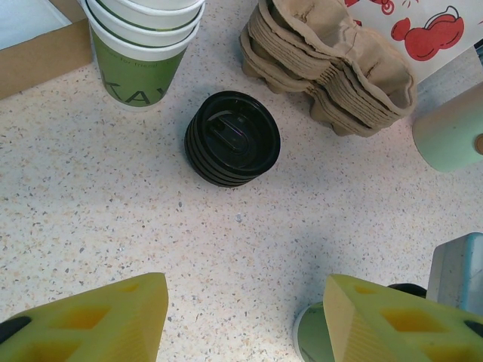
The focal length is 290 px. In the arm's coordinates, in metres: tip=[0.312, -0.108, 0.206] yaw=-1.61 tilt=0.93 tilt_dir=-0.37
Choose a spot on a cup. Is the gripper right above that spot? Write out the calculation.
Cup: pixel (138, 73)
Spot straight below the gripper: (157, 295)
Offset right in the image ≈ -0.047 m
Offset up in the image ≈ 0.169 m
Image right, in the arm's axes = (cos(yaw), sin(yaw)) = (cos(-1.61), sin(-1.61)) = (-0.039, -0.999)
Image up, in the arm's axes = (-sin(yaw), cos(yaw)) = (0.999, -0.039)
Move = offset right × image right + offset up × image up = -0.047 × (-0.039, -0.999) + 0.169 × (0.999, -0.039) = (0.171, 0.040) m
Goal = tip + move = (0.312, -0.108) + (0.171, 0.040) = (0.483, -0.068) m
Length of the move = √(0.171² + 0.040²) = 0.176 m
Lined up (within 0.02 m)? 0.176 ≥ 0.02, so no
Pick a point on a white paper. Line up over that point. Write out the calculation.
White paper: pixel (26, 19)
Spot straight below the gripper: (157, 295)
Offset right in the image ≈ -0.155 m
Offset up in the image ≈ 0.242 m
Image right, in the arm's axes = (cos(yaw), sin(yaw)) = (cos(-1.61), sin(-1.61)) = (-0.039, -0.999)
Image up, in the arm's axes = (-sin(yaw), cos(yaw)) = (0.999, -0.039)
Move = offset right × image right + offset up × image up = -0.155 × (-0.039, -0.999) + 0.242 × (0.999, -0.039) = (0.248, 0.145) m
Goal = tip + move = (0.312, -0.108) + (0.248, 0.145) = (0.560, 0.037) m
Length of the move = √(0.248² + 0.145²) = 0.287 m
Already lined up (within 0.02 m)? 0.287 ≥ 0.02, so no
